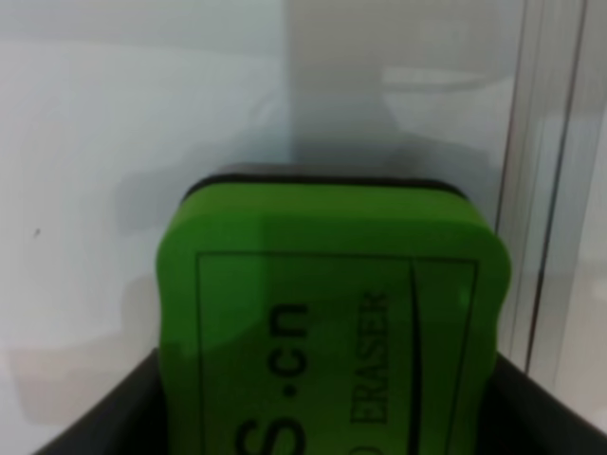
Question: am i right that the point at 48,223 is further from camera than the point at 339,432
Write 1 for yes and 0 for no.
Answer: 1

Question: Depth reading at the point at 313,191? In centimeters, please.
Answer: 9.9

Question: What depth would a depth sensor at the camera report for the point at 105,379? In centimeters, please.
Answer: 14.4

